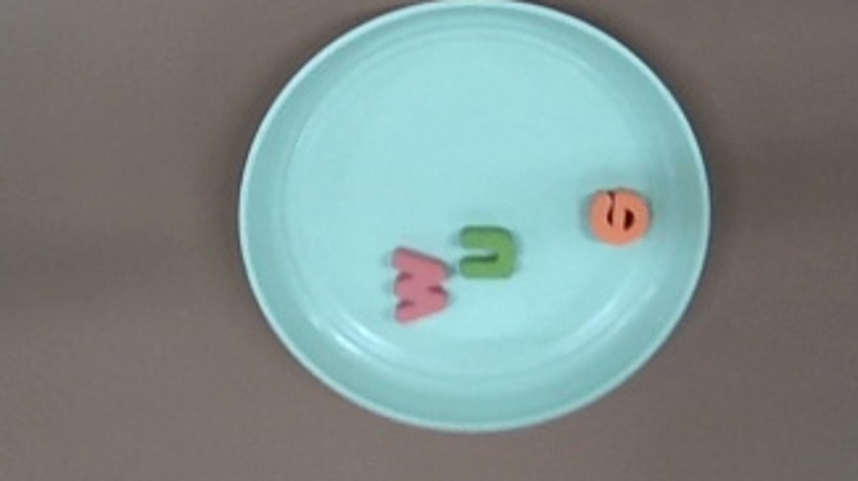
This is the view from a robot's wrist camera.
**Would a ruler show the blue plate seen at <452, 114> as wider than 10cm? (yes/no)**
yes

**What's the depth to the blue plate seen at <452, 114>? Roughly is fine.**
43cm

